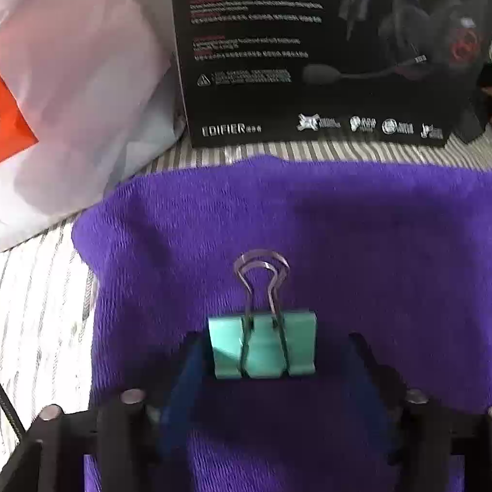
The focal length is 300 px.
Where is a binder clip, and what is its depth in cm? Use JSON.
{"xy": [253, 344], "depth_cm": 11.2}
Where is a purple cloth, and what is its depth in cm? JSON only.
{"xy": [400, 255], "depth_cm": 15.0}
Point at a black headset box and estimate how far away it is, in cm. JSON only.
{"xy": [307, 33], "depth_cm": 12.8}
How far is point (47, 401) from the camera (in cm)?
10.7
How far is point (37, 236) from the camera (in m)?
0.154
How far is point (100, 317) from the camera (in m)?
0.097
